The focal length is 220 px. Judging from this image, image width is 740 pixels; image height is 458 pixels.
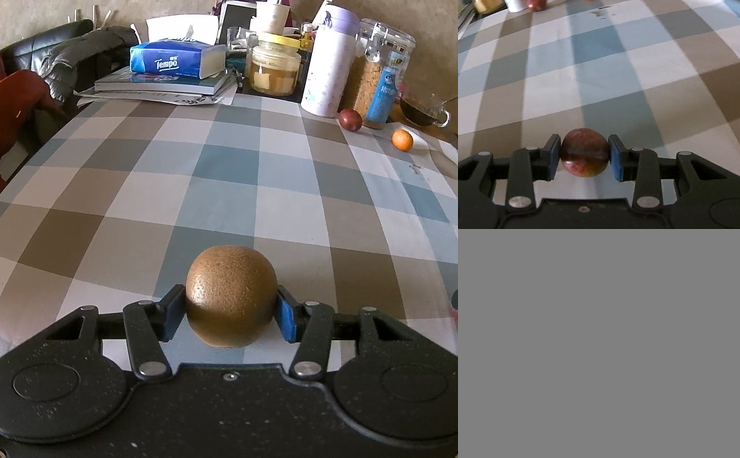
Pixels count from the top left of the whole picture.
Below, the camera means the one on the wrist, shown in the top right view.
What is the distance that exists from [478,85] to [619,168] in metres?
0.255

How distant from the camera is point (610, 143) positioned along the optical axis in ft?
0.400

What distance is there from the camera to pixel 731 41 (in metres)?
0.231

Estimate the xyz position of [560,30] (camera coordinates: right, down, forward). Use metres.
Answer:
(-0.058, -0.125, 0.308)

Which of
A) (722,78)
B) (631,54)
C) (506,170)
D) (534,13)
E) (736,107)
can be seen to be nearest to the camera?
(506,170)

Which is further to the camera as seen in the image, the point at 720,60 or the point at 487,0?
the point at 487,0

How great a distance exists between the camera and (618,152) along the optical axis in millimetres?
103

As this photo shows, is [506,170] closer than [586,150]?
Yes

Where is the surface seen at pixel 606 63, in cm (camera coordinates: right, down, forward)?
(0.9, -5.9, 24.8)

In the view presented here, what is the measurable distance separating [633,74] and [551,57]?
0.368 feet

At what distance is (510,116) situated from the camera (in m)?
0.227

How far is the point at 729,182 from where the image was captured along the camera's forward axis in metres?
0.063

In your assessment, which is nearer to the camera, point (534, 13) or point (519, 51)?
point (519, 51)

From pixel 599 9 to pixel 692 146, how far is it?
0.261 meters

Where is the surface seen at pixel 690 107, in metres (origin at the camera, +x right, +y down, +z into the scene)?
(0.086, -0.005, 0.194)

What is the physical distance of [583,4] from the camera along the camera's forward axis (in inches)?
13.61

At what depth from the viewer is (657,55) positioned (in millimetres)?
240

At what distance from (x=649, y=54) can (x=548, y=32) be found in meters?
0.163

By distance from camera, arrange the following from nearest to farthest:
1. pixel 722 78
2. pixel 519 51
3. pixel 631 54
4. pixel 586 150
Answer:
pixel 586 150 → pixel 722 78 → pixel 631 54 → pixel 519 51

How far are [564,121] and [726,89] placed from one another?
166 millimetres

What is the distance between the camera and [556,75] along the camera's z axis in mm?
250

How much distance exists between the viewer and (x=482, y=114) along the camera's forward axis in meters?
0.236

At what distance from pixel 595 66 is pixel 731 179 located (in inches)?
8.09
